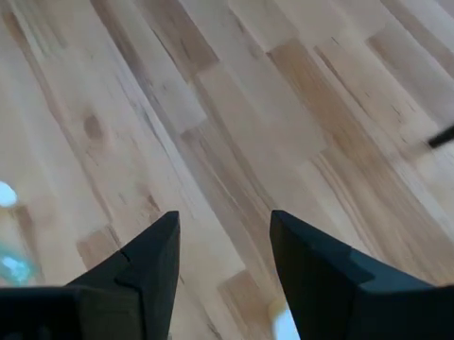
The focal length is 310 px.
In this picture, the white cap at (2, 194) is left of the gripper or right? Left.
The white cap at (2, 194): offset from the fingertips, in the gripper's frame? Left 0.206 m, down 0.071 m, forward 0.175 m.
